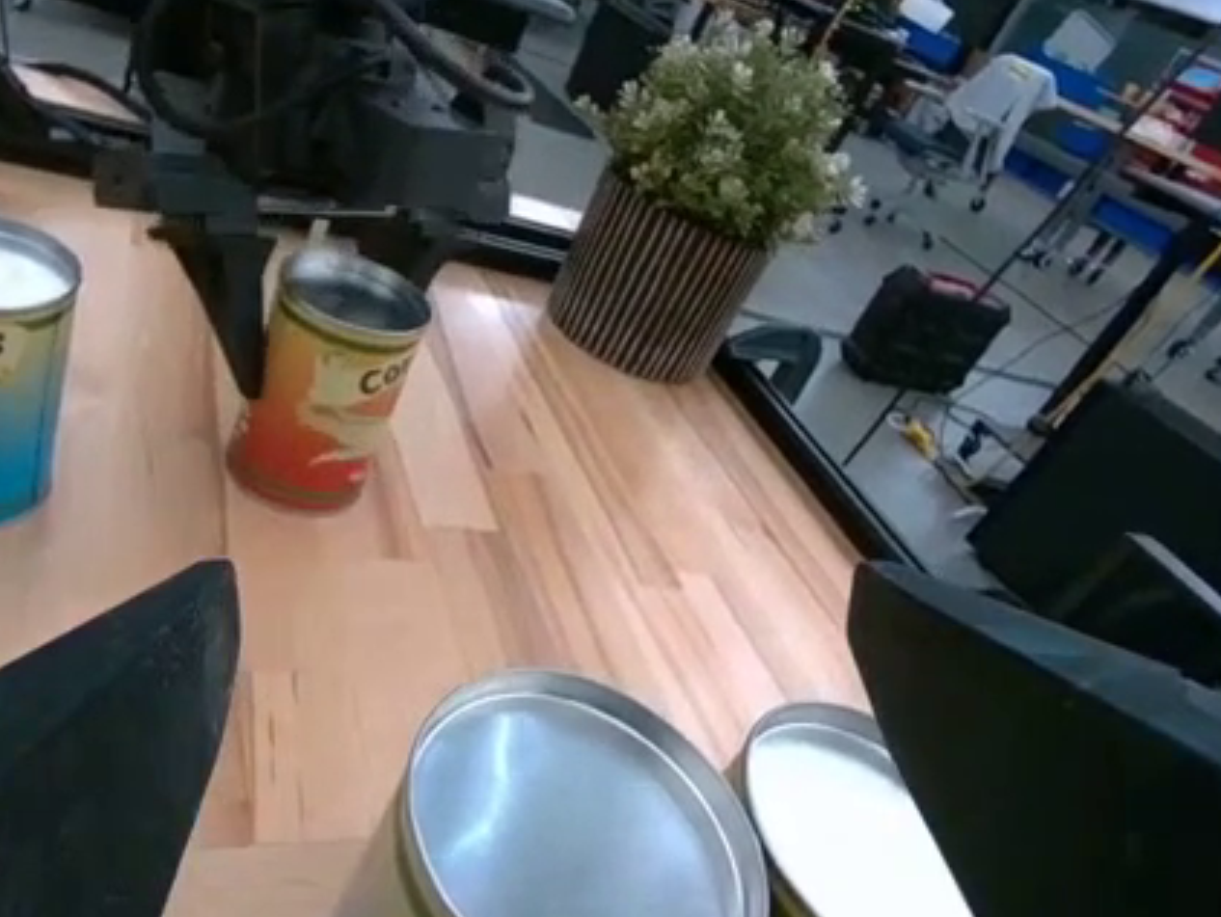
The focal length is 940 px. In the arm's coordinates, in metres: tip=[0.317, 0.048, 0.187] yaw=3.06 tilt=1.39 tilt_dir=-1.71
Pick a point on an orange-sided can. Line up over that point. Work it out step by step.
Orange-sided can: at (308, 386)
Spot straight below the gripper: below the picture
Gap right in the picture ≈ -0.037 m
Gap up in the picture ≈ 0.262 m
Picture right, in the arm's axes = (cos(yaw), sin(yaw)) = (cos(3.06), sin(3.06)) = (-0.997, 0.082)
Picture up, in the arm's axes = (-sin(yaw), cos(yaw)) = (-0.082, -0.997)
Move = gap right × picture right + gap up × picture up = -0.037 × (-0.997, 0.082) + 0.262 × (-0.082, -0.997) = (0.015, -0.264) m
Target = tip + move = (0.317, 0.048) + (0.015, -0.264) = (0.332, -0.216) m
Length of the move = √(0.015² + (-0.264)²) = 0.264 m
Lined up already (within 0.02 m)? 0.264 ≥ 0.02, so no
